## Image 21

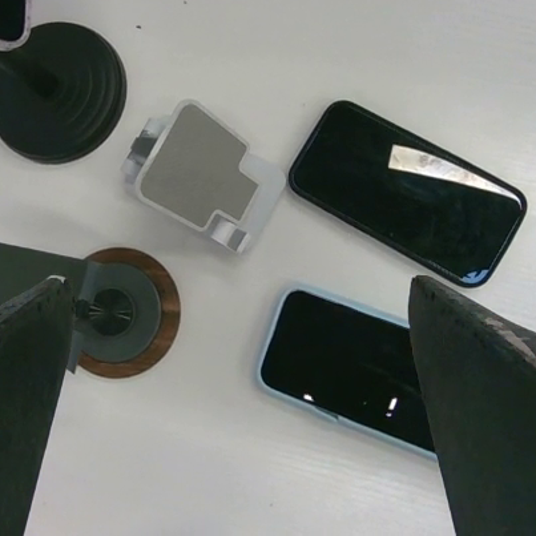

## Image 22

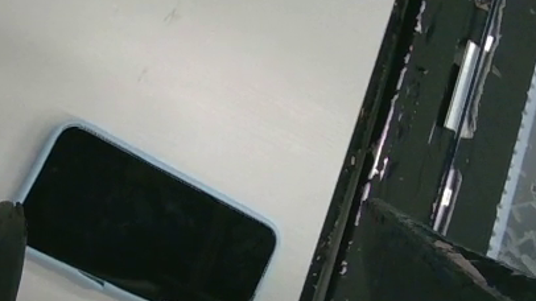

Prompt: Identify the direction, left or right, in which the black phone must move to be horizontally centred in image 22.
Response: right

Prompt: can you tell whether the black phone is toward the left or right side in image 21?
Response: right

